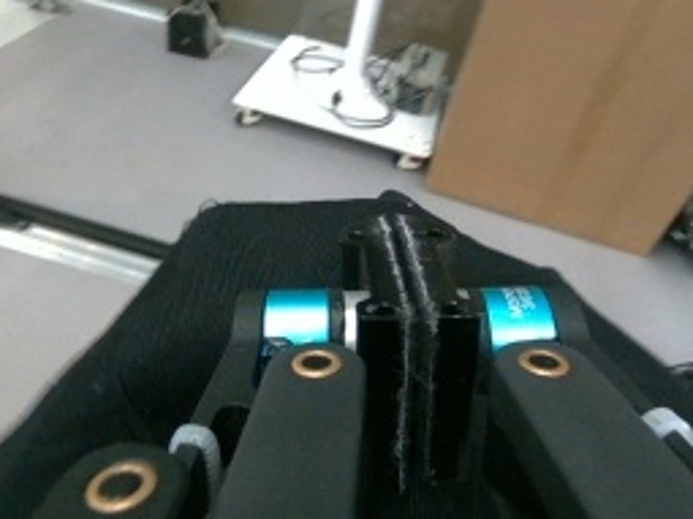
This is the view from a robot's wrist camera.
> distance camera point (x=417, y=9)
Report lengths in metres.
2.13 m.
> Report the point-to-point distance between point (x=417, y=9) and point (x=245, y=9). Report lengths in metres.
0.74 m.
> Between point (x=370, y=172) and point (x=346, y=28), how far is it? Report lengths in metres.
0.81 m.
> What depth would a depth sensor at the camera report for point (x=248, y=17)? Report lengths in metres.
2.42 m.
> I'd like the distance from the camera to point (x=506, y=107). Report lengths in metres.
1.65 m.
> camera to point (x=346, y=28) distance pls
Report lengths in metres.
2.35 m.
